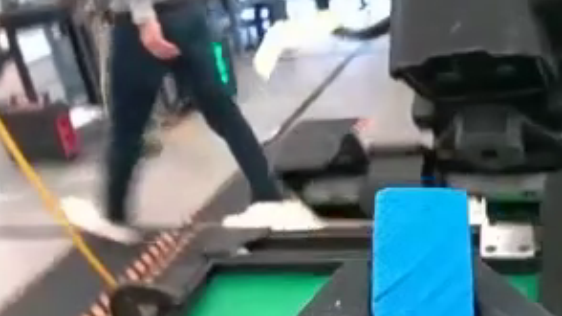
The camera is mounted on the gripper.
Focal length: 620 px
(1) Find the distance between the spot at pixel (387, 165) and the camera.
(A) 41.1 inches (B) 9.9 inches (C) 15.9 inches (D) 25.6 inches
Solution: (B)
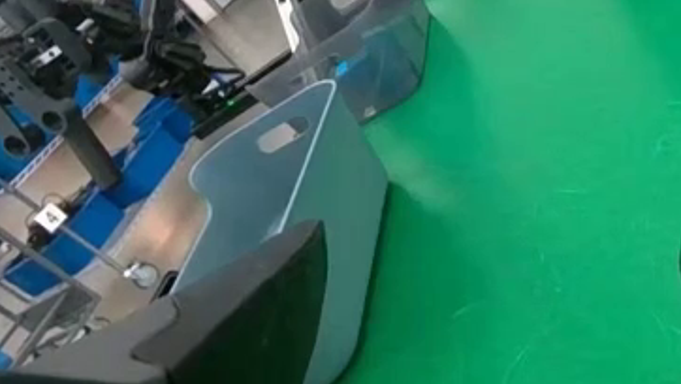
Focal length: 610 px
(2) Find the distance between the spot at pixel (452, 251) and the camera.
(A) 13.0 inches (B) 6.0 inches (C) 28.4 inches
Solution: (A)
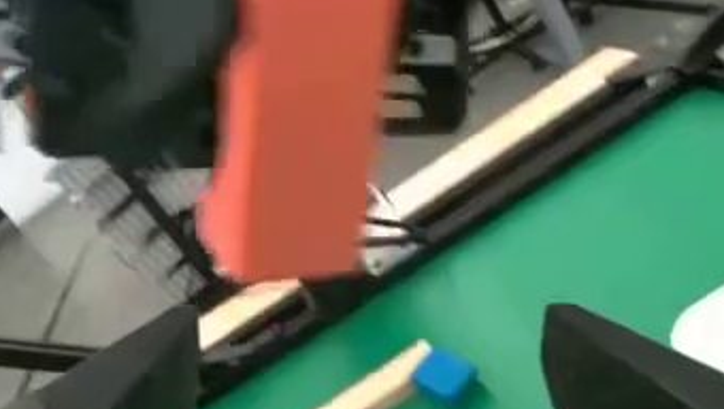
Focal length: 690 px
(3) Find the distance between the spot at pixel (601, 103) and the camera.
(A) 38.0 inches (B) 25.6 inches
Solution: (B)
